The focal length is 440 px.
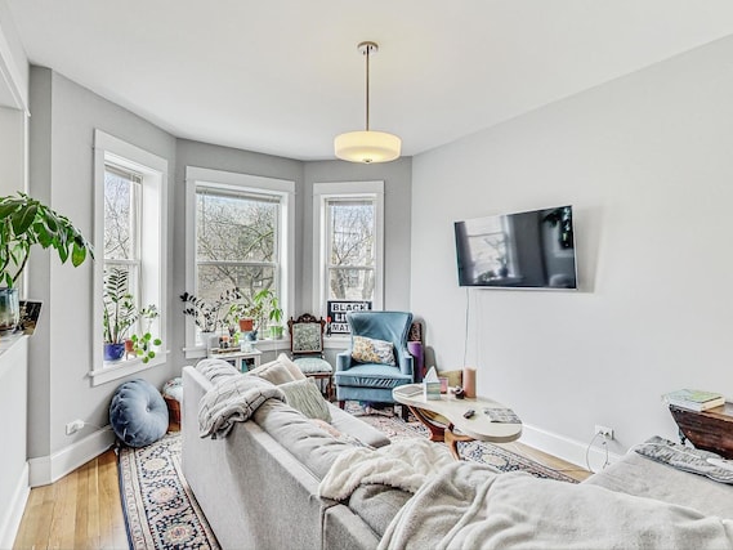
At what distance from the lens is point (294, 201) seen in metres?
5.01

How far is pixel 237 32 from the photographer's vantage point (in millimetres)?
2403

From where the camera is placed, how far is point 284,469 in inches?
56.6

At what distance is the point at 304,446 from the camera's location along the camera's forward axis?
1.51 m

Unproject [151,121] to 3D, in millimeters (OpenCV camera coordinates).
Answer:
(-1873, -1333, 3826)

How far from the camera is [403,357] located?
427cm

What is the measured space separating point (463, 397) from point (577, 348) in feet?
3.01

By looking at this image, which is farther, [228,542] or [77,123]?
[77,123]

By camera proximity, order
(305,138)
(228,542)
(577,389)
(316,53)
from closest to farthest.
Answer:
(228,542)
(316,53)
(577,389)
(305,138)

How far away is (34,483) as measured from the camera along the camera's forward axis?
2.77 metres

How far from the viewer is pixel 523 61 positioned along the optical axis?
273cm

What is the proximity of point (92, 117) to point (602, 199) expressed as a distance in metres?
3.68

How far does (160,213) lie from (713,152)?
4.10 m

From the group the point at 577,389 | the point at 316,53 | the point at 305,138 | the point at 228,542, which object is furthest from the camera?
the point at 305,138

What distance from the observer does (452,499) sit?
3.39 feet

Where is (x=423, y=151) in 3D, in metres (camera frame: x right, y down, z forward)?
(0.60, -1.30, 4.67)

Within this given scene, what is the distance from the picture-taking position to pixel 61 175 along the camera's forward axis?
9.57 ft

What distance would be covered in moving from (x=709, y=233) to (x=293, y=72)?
106 inches

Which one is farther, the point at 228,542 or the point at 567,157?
the point at 567,157

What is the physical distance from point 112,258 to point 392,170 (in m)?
2.88

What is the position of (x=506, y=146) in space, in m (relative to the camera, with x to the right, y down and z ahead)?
(1.20, -1.10, 3.79)

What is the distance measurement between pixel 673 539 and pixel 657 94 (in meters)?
2.87

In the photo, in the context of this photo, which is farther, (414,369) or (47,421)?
(414,369)
